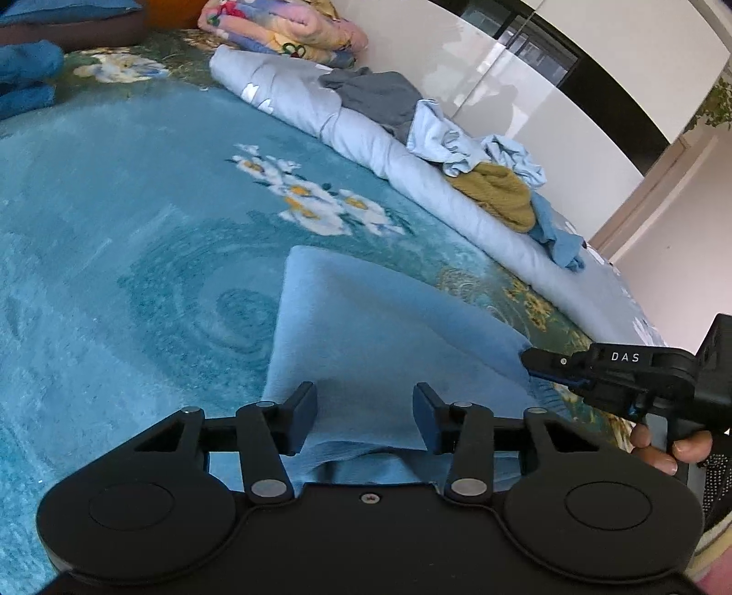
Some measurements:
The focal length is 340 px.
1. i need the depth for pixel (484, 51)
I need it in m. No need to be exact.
roughly 1.27 m
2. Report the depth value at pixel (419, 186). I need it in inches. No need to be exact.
roughly 19 in
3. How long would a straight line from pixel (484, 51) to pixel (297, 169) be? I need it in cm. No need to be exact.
roughly 153 cm
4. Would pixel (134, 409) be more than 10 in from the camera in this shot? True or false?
false
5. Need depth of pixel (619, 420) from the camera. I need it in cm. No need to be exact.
roughly 40 cm
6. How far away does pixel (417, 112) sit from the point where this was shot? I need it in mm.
roughly 499 mm
